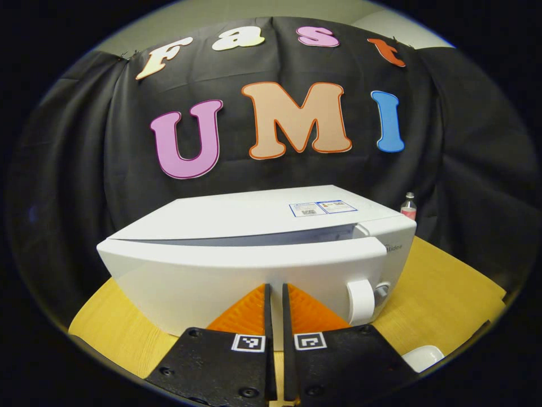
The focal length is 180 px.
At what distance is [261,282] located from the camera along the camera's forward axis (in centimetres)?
14.2

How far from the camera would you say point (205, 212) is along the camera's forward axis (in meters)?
0.277

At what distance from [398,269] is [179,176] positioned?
0.697 meters

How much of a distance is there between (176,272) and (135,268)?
61 millimetres

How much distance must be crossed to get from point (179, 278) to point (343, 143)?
2.096ft

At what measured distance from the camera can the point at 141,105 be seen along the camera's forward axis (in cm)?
52.5

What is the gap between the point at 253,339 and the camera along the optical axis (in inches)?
2.59

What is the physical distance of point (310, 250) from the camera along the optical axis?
0.491 feet

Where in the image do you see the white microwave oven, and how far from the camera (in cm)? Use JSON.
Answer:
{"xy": [257, 254], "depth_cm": 14.8}

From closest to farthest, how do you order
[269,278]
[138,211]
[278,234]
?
[269,278] → [278,234] → [138,211]

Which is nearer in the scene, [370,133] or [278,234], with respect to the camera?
[278,234]

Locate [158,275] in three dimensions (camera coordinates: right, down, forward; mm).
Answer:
(-115, 82, 144)

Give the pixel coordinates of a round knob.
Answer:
[381,291]

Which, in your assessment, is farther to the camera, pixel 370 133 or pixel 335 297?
pixel 370 133

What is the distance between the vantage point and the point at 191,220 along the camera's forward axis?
0.241 metres

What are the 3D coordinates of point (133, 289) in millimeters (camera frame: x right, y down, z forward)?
(-175, 121, 153)

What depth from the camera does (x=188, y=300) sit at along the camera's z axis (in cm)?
15.1

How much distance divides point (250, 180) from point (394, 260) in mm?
512

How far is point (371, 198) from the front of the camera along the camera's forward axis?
2.087 feet
